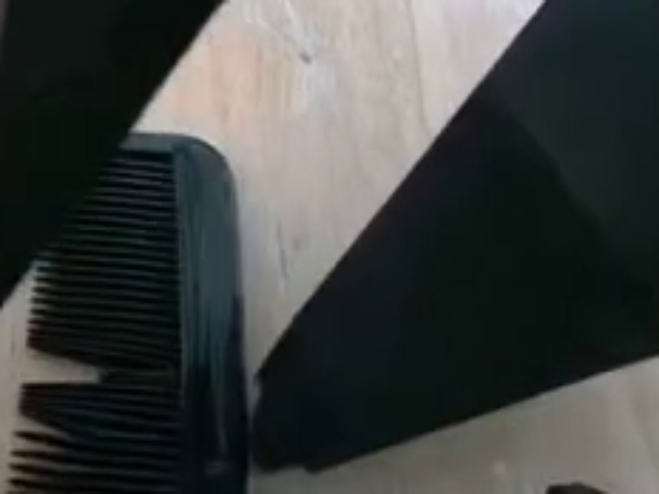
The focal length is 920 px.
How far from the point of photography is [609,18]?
0.292 ft

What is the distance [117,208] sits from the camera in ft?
0.431

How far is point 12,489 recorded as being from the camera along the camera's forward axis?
0.355 ft

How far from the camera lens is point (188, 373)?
0.401 ft

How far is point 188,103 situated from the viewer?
151mm

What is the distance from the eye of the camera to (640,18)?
0.288 ft

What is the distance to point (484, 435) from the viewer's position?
0.447ft
